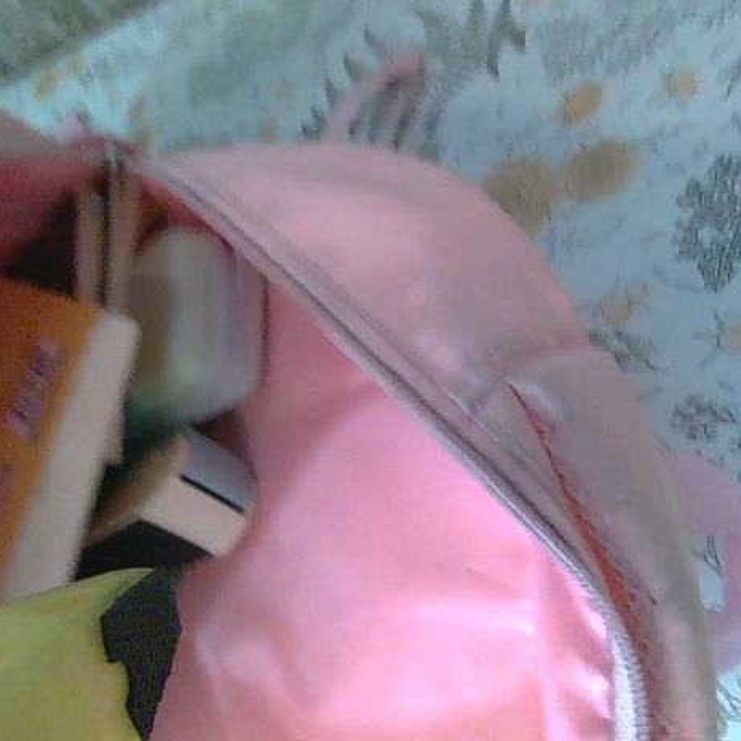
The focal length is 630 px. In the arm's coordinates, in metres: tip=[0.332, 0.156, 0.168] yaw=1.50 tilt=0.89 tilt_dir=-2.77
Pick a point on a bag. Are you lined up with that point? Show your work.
Bag: pixel (487, 460)
Spot straight below the gripper: (677, 581)
Gap right in the picture ≈ -0.009 m
Gap up in the picture ≈ 0.024 m
Picture right, in the arm's axes = (cos(yaw), sin(yaw)) = (cos(1.50), sin(1.50)) = (0.071, 0.997)
Picture up, in the arm's axes = (-sin(yaw), cos(yaw)) = (-0.997, 0.071)
Move = gap right × picture right + gap up × picture up = -0.009 × (0.071, 0.997) + 0.024 × (-0.997, 0.071) = (-0.025, -0.007) m
Goal = tip + move = (0.332, 0.156) + (-0.025, -0.007) = (0.307, 0.149) m
Length of the move = √((-0.025)² + (-0.007)²) = 0.026 m
Lined up (within 0.02 m)? 0.026 ≥ 0.02, so no
